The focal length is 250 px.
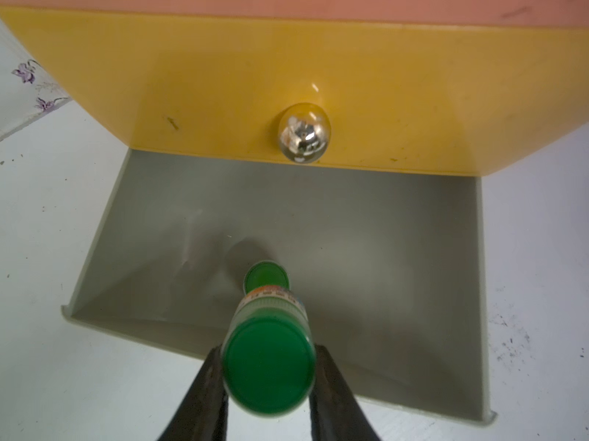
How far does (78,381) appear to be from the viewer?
7.72 inches

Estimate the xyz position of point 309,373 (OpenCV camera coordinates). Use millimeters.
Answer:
(4, 47, 83)

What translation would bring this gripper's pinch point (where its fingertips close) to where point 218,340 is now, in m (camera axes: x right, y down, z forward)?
(-0.046, 0.031, 0.078)

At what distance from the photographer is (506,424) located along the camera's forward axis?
0.21 m

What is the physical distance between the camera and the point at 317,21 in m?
0.07

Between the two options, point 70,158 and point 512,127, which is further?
point 70,158

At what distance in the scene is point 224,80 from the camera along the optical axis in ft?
0.29

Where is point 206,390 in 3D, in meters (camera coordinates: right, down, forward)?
(-0.025, 0.046, 0.069)

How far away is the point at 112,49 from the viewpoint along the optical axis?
8.0 cm

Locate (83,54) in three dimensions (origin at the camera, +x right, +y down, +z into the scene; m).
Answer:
(-0.077, -0.057, 0.083)

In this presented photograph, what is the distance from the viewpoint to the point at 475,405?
127mm

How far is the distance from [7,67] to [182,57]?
31.8cm

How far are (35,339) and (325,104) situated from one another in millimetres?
301

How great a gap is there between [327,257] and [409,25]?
17.8cm

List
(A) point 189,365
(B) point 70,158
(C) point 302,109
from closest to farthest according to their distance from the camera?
(C) point 302,109
(A) point 189,365
(B) point 70,158

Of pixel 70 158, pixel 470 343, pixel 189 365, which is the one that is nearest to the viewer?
pixel 470 343

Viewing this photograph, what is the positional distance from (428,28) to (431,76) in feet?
0.06

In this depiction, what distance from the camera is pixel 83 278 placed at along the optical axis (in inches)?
4.97

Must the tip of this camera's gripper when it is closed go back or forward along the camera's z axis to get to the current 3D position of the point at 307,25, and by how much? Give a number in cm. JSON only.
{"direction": "back", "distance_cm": 2.6}

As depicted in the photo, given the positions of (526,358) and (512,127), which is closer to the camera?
(512,127)

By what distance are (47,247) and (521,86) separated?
0.35m

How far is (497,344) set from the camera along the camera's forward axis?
221mm

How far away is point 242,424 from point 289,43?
239mm

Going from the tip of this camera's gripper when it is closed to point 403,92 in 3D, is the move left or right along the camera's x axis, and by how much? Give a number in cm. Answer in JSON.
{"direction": "right", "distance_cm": 4.7}

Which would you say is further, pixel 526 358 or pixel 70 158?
pixel 70 158

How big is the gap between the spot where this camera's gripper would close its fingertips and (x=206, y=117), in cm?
9.9

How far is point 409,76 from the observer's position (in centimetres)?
8.4
